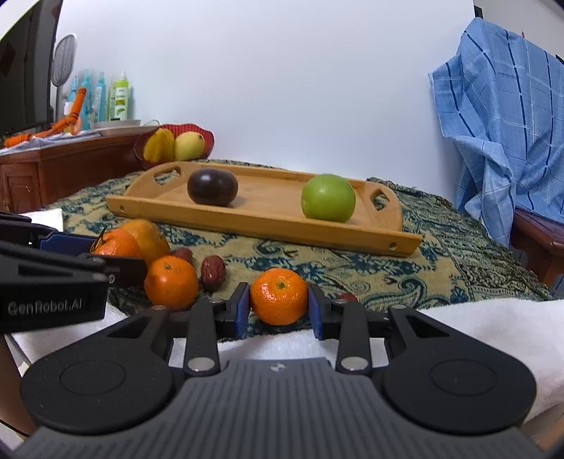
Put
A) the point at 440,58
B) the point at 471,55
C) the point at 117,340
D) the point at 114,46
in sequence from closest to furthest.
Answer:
1. the point at 117,340
2. the point at 471,55
3. the point at 440,58
4. the point at 114,46

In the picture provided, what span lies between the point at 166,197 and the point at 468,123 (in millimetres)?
801

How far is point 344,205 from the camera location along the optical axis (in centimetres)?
26.8

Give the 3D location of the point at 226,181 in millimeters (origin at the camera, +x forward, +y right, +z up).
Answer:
(317, -65, 54)

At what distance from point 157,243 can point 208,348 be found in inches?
6.06

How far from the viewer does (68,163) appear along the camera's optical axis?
1.441ft

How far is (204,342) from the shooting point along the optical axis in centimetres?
6.8

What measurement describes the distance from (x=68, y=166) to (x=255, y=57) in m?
0.629

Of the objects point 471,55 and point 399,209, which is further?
point 471,55

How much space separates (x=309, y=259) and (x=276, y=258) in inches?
1.23

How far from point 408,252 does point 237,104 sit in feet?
2.382

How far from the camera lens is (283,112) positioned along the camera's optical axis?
0.764 m

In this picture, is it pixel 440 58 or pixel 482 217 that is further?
pixel 440 58

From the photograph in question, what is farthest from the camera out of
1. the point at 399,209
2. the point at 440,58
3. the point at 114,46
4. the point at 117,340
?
the point at 114,46

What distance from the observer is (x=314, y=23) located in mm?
641

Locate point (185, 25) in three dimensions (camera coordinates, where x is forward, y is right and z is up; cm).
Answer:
(70.0, -33.9, 72.1)

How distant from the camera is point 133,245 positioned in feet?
0.522

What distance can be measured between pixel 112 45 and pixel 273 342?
1.265 metres

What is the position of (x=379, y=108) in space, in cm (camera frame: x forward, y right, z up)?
(70.2, 30.2, 35.4)

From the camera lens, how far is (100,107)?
65.2 centimetres

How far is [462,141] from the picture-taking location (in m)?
0.544

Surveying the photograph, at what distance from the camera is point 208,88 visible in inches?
30.53

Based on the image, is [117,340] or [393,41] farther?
[393,41]
